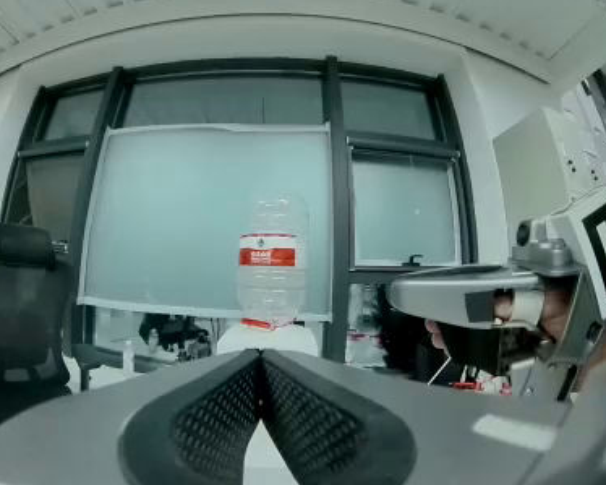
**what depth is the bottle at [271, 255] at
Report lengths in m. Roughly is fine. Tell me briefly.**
The camera is separated from the bottle at [271, 255] by 0.71 m.

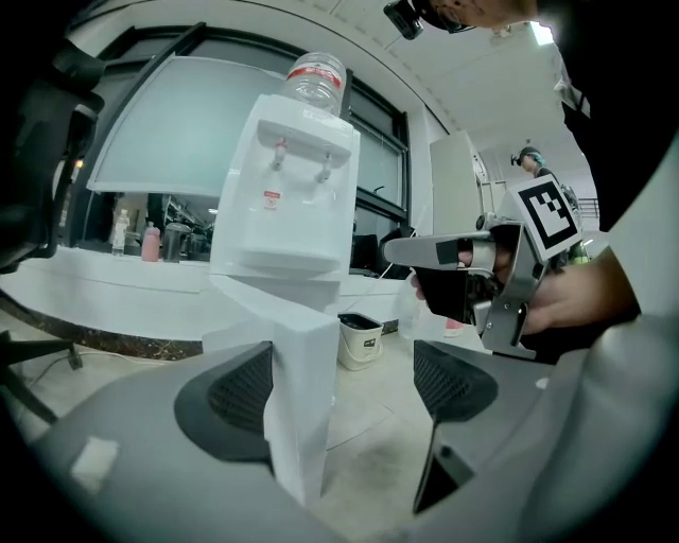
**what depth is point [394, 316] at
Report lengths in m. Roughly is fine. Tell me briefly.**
The camera is separated from point [394, 316] by 1.06 m.

